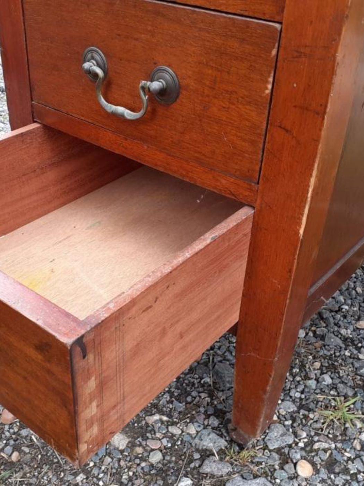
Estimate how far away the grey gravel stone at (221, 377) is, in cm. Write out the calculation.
Edge pixels: (224, 361), (224, 389)
Physical span: about 5.0 cm
Span in pixels = 389 - 361 = 28 px
Focal length: about 580 px
Distance = focal length * physical span / span in pixels = 580 * 5.0 / 28 = 103.6 cm
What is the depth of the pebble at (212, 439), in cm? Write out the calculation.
Edge pixels: (192, 443), (227, 443)
Physical span: about 5.5 cm
Span in pixels = 227 - 192 = 35 px
Distance = focal length * physical span / span in pixels = 580 * 5.5 / 35 = 91.1 cm
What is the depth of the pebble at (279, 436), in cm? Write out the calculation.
Edge pixels: (265, 437), (294, 437)
Physical span: about 4.8 cm
Span in pixels = 294 - 265 = 29 px
Distance = focal length * physical span / span in pixels = 580 * 4.8 / 29 = 96.0 cm
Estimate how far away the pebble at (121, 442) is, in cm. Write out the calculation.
Edge pixels: (112, 437), (127, 446)
Physical span: about 2.7 cm
Span in pixels = sqrt((127 - 112)^2 + (446 - 437)^2) = 17 px
Distance = focal length * physical span / span in pixels = 580 * 2.7 / 17 = 92.1 cm
